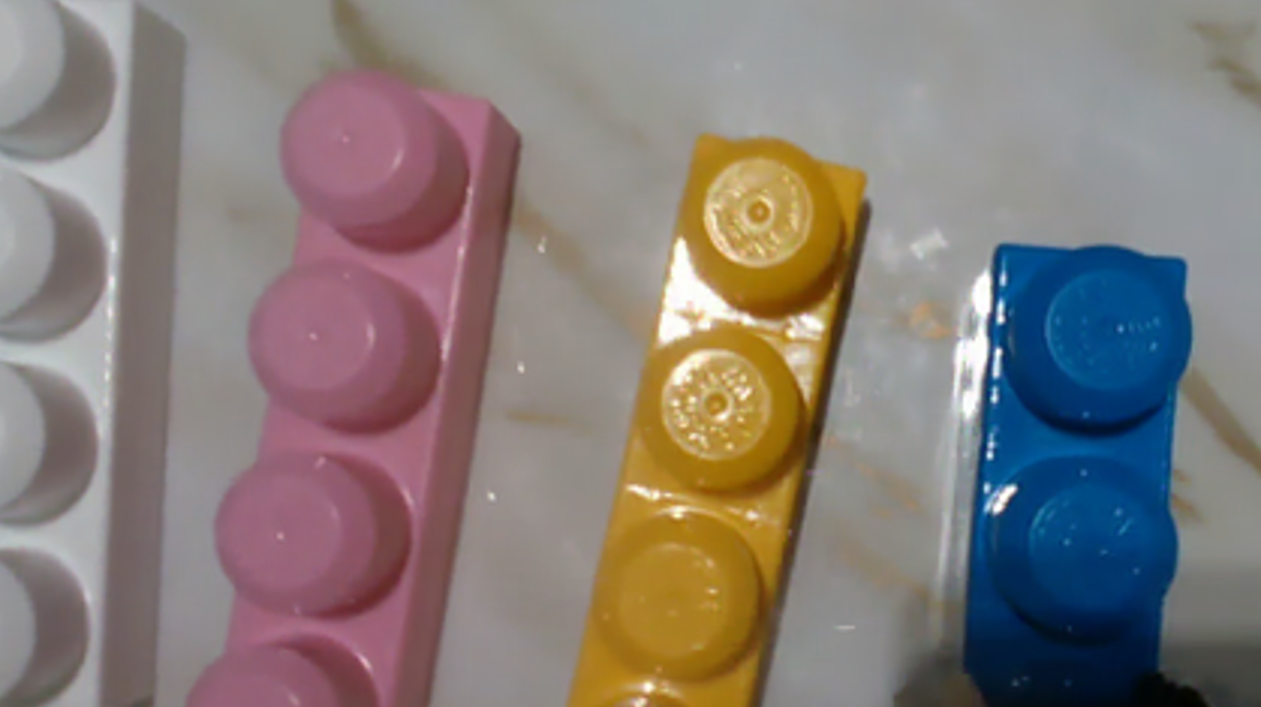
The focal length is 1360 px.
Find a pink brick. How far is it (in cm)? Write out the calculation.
Location: (341, 506)
Edges: (263, 432), (468, 466)
Span in pixels = √((468 - 263)² + (466 - 432)²) = 208 px
Actual span ≈ 3.5 cm
Distance from the camera = focal length · actual span / span in pixels = 1360 · 3.5 / 208 = 22.9 cm
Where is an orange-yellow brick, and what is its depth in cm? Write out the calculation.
Location: (729, 401)
Edges: (620, 483), (793, 522)
Span in pixels = √((793 - 620)² + (522 - 483)²) = 177 px
Actual span ≈ 3.1 cm
Distance from the camera = focal length · actual span / span in pixels = 1360 · 3.1 / 177 = 23.8 cm
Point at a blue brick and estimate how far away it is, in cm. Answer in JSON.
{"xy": [1090, 326], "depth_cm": 19.4}
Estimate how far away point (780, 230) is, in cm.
22.3
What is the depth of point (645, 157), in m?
0.261
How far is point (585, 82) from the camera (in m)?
0.262
